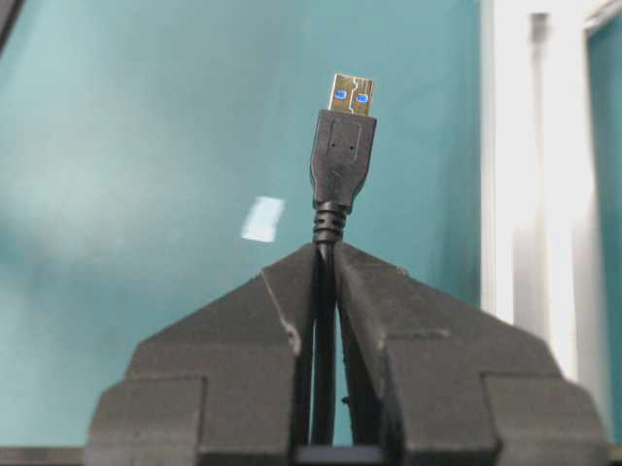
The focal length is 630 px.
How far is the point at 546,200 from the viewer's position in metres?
0.207

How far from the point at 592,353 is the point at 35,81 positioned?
0.231 meters

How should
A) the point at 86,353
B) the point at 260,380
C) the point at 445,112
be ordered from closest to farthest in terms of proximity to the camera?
the point at 260,380, the point at 86,353, the point at 445,112

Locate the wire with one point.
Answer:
(341, 146)

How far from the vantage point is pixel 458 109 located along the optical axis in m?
0.243

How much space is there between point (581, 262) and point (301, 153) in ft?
0.347

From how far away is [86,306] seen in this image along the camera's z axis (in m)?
0.222

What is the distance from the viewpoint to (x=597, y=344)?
19.7cm

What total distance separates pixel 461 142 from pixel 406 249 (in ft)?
0.157

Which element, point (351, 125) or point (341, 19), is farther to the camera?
point (341, 19)

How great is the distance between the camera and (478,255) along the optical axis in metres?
0.223

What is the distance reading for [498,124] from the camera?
214mm

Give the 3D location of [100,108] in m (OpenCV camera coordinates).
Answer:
(-0.082, -0.053, 0.251)

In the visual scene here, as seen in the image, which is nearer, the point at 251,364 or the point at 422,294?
the point at 251,364

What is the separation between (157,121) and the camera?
24.8 cm

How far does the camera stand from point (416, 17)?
10.17 inches

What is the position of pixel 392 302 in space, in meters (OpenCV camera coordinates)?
(0.013, 0.010, 0.098)

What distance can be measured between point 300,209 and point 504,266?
0.075 meters
